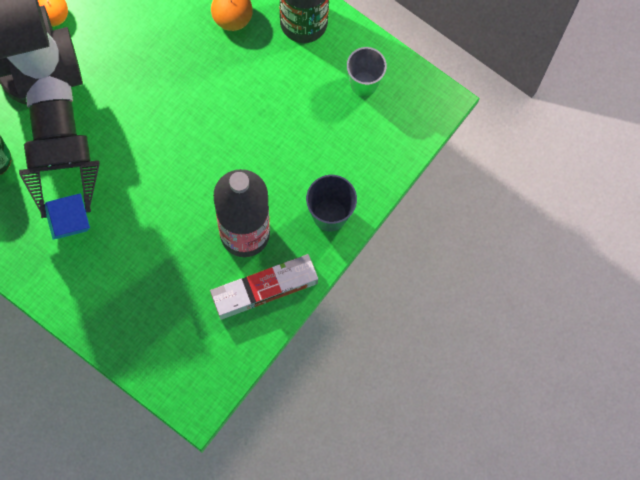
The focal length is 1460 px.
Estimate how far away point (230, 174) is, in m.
2.327
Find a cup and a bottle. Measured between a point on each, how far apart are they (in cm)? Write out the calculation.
Cup: pixel (365, 70), depth ≈ 263.7 cm
Bottle: pixel (242, 212), depth ≈ 231.4 cm
Gap in the image plane ≈ 33.2 cm
Depth gap = 263.7 − 231.4 = 32.3 cm
Total distance = √(gap in the image plane² + depth gap²) = √(33.2² + 32.3²) = 46.3 cm
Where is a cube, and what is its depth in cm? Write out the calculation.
Pixel: (66, 216)
Opposite edges: (48, 221), (85, 211)
Apparent size = √((85 − 48)² + (221 − 211)²) = 38 px
Actual size ≈ 6.3 cm
Depth = focal length × actual size ÷ apparent size = 1460 × 6.3 ÷ 38 = 242.1 cm
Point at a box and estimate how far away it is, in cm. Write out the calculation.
Pixel: (264, 286)
Opposite edges: (215, 304), (313, 268)
Apparent size = √((313 − 215)² + (304 − 268)²) = 104 px
Actual size ≈ 17.8 cm
Depth = focal length × actual size ÷ apparent size = 1460 × 17.8 ÷ 104 = 249.9 cm
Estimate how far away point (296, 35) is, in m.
2.629
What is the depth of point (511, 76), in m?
3.406
